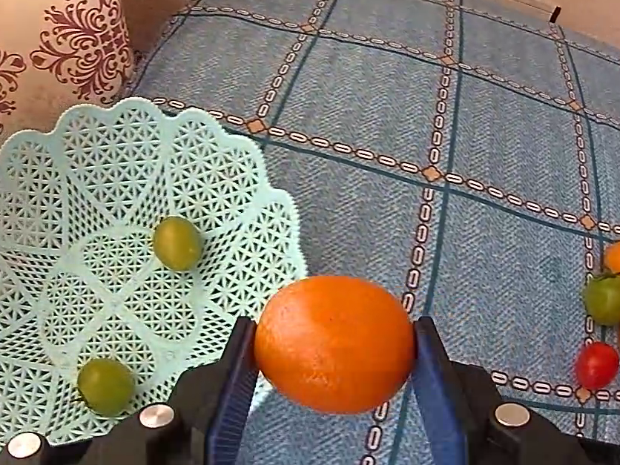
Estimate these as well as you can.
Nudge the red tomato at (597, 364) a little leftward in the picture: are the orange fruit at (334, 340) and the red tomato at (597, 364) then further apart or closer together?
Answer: closer together
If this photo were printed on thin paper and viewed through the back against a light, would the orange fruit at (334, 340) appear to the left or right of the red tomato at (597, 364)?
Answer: right
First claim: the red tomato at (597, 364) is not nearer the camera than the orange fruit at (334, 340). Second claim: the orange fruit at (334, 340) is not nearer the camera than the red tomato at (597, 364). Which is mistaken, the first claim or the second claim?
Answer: the second claim
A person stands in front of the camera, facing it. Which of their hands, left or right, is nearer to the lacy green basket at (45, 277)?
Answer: right
